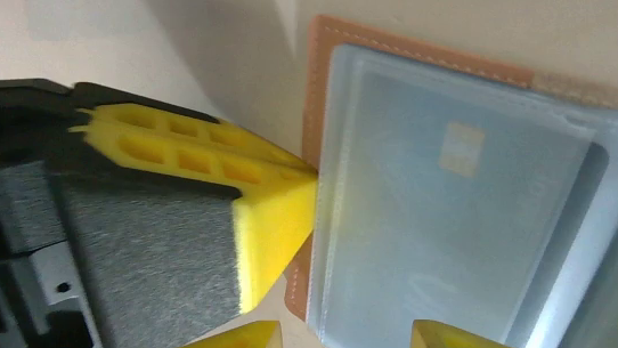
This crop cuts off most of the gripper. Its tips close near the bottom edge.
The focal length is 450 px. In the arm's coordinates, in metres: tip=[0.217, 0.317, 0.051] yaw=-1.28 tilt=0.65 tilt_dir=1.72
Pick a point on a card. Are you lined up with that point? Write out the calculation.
Card: pixel (457, 195)
Going straight down, the gripper lands at: (412, 283)
Gap right in the image: about 0.010 m
Gap up in the image: about 0.026 m
Image right, in the arm's axes = (cos(yaw), sin(yaw)) = (cos(-1.28), sin(-1.28)) = (0.287, -0.958)
Image up, in the arm's axes = (-sin(yaw), cos(yaw)) = (0.958, 0.287)
Move = gap right * image right + gap up * image up = 0.010 * (0.287, -0.958) + 0.026 * (0.958, 0.287) = (0.028, -0.002) m
Target = tip + move = (0.217, 0.317) + (0.028, -0.002) = (0.245, 0.315) m
Distance to move = sqrt(0.028^2 + (-0.002)^2) = 0.028 m
Lined up (within 0.02 m)? 0.028 >= 0.02, so no
